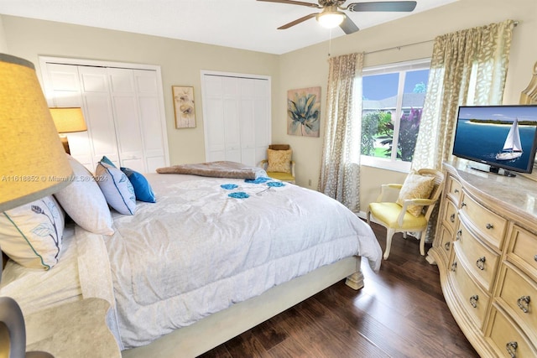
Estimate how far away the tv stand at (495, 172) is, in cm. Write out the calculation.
Opposite edges: (469, 165), (516, 174)
Actual size ≈ 37.2 cm
Apparent size = √((516 - 469)² + (174 - 165)²) = 48 px
Focal length ≈ 270 px
Depth = focal length · actual size / apparent size = 270 · 37.2 / 48 = 209.2 cm
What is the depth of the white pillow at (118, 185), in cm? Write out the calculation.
Opposite edges: (102, 161), (129, 215)
Actual size ≈ 40.8 cm
Apparent size = √((129 - 102)² + (215 - 161)²) = 60 px
Depth = focal length · actual size / apparent size = 270 · 40.8 / 60 = 183.6 cm
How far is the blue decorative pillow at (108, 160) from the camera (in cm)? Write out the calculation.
Opposite edges: (100, 160), (116, 167)
Actual size ≈ 14.2 cm
Apparent size = √((116 - 100)² + (167 - 160)²) = 17 px
Depth = focal length · actual size / apparent size = 270 · 14.2 / 17 = 225.5 cm
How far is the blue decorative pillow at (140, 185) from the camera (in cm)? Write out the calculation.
Opposite edges: (120, 167), (155, 201)
Actual size ≈ 38.7 cm
Apparent size = √((155 - 120)² + (201 - 167)²) = 49 px
Depth = focal length · actual size / apparent size = 270 · 38.7 / 49 = 213.2 cm
